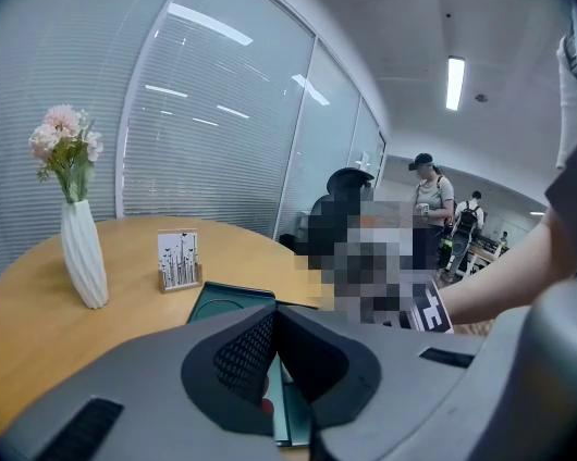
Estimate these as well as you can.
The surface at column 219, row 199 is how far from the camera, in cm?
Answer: Roughly 102.3 centimetres.
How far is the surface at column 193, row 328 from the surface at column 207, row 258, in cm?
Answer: I'd say 50.8 centimetres.
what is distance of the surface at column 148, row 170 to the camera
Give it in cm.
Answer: About 64.7 centimetres.
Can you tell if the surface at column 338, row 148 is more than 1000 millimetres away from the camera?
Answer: yes
